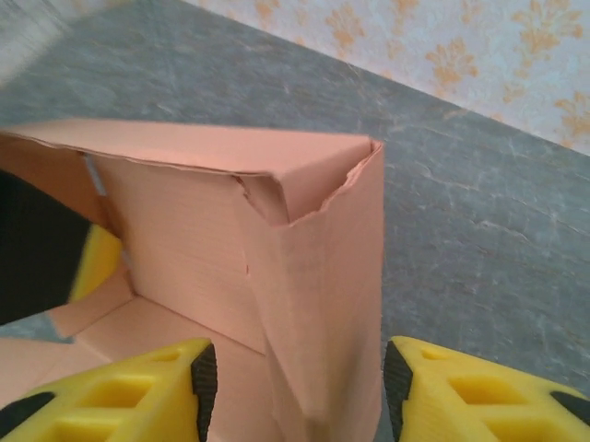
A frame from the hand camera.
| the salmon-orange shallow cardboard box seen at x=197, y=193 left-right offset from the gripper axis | Left: 4 centimetres. |
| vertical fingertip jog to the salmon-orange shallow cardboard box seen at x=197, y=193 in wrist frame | Up: 2 centimetres. |
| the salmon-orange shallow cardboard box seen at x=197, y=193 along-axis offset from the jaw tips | 5 centimetres. |
